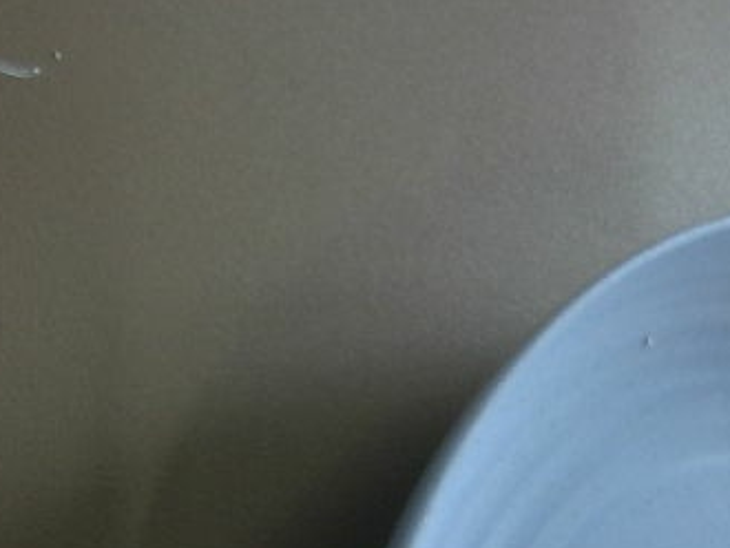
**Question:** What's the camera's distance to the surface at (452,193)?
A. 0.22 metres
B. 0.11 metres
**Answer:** A

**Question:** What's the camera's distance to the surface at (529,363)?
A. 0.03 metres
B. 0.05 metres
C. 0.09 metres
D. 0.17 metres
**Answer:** D

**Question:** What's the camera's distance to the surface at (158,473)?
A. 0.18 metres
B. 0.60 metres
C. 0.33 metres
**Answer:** A

